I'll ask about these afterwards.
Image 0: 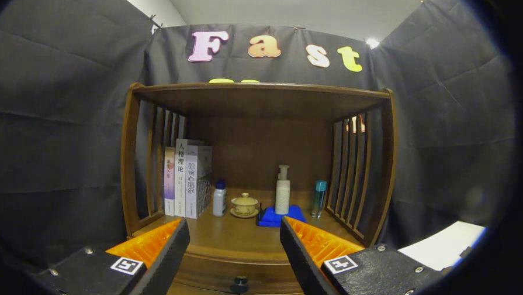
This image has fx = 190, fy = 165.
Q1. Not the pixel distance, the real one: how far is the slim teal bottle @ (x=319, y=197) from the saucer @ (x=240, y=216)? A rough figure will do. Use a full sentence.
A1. Taking depth into account, the slim teal bottle @ (x=319, y=197) and the saucer @ (x=240, y=216) are 259 mm apart.

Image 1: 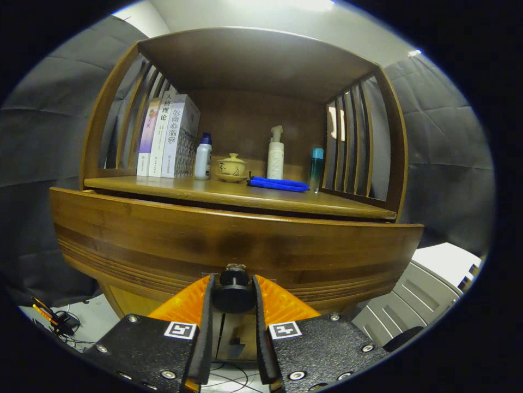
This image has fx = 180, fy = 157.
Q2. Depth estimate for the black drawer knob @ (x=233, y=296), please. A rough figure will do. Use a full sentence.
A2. The distance between the lens and the black drawer knob @ (x=233, y=296) is 113 mm.

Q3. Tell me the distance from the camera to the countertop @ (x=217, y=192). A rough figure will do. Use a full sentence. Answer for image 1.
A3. From the lens, the countertop @ (x=217, y=192) is about 239 mm away.

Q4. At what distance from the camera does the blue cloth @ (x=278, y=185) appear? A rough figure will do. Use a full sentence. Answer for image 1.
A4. The blue cloth @ (x=278, y=185) lies at roughly 416 mm from the camera.

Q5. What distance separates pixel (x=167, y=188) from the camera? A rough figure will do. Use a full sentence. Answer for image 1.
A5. Looking through the camera, pixel (x=167, y=188) is about 216 mm away.

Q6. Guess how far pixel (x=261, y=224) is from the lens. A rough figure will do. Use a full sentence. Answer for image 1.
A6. The range from the camera to pixel (x=261, y=224) is 149 mm.

